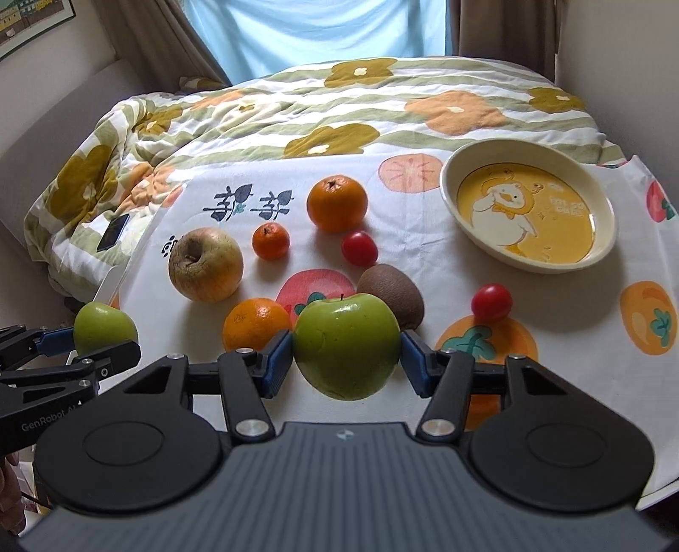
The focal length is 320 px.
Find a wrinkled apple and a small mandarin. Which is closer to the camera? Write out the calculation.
Wrinkled apple: at (206, 263), depth ≈ 25.6 cm
Small mandarin: at (271, 240), depth ≈ 30.3 cm
Comparison: 25.6 < 30.3
Closer to the camera: wrinkled apple
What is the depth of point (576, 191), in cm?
29.3
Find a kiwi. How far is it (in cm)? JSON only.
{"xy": [395, 292], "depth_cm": 23.3}
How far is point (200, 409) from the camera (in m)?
0.23
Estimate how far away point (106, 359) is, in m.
0.14
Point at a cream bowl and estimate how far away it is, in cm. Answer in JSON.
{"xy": [450, 187], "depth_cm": 30.7}
